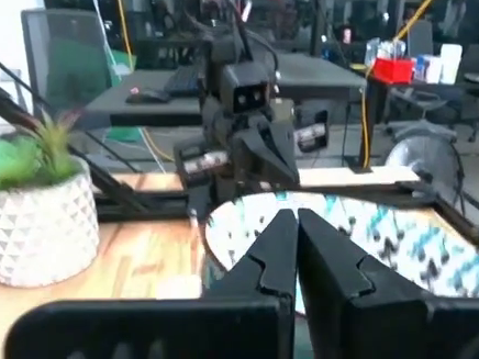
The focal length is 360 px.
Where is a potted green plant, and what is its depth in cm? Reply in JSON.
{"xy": [24, 181], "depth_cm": 40.6}
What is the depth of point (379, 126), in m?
3.630
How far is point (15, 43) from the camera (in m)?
2.751
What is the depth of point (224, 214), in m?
0.167
